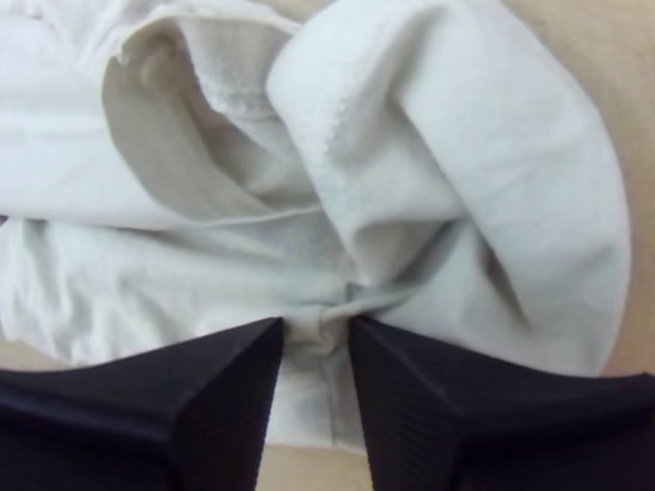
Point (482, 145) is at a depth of 7.4 centimeters.
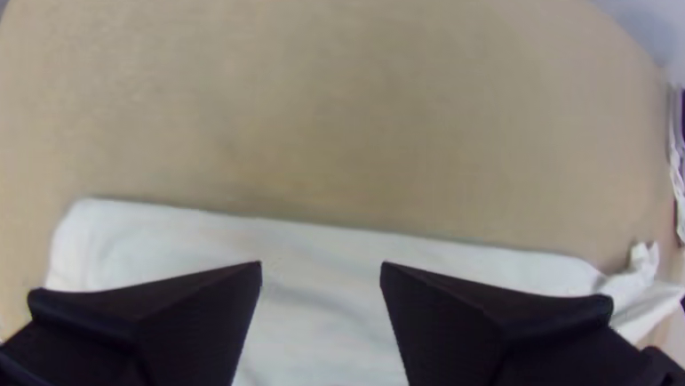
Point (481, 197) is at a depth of 18.1 centimeters.
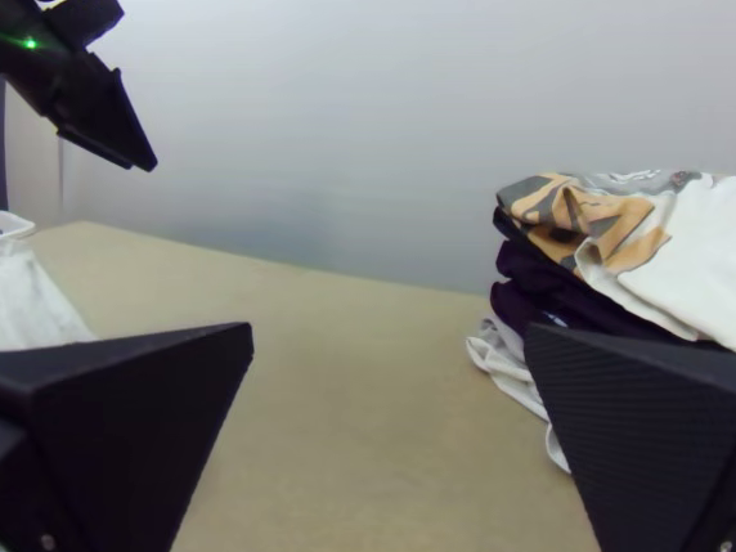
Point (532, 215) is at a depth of 32.1 centimeters.
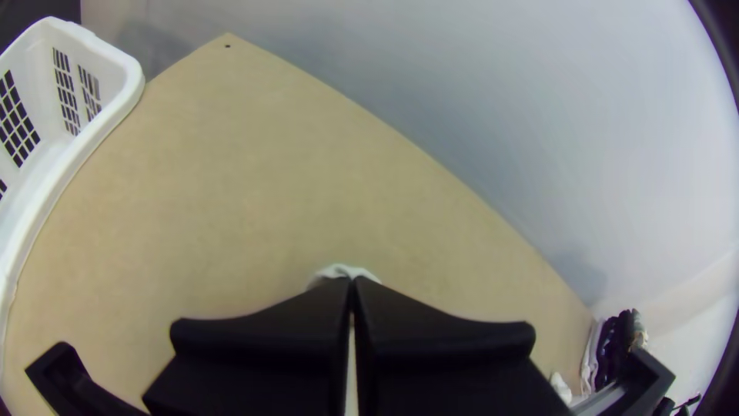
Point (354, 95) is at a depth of 41.8 centimeters.
